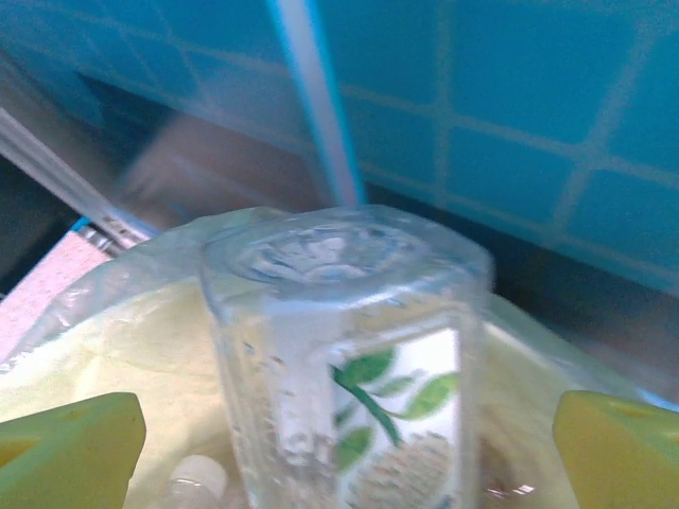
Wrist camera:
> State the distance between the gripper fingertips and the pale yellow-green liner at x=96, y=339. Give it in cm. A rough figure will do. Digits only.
10
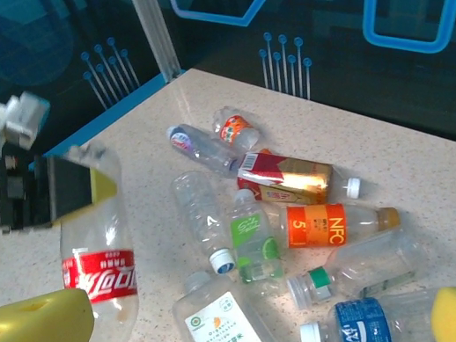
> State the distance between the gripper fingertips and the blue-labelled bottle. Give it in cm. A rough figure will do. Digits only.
30
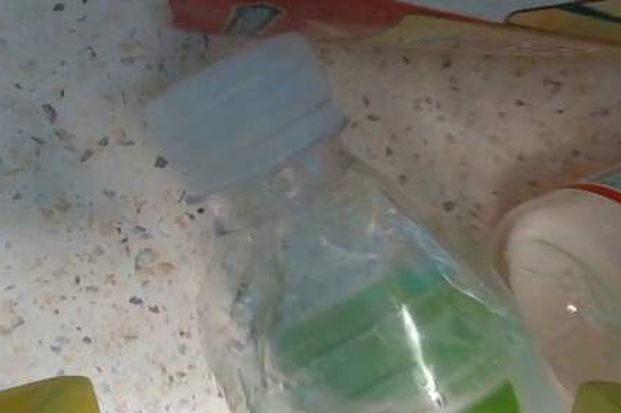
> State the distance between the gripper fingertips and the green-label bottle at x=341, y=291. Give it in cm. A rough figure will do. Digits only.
2
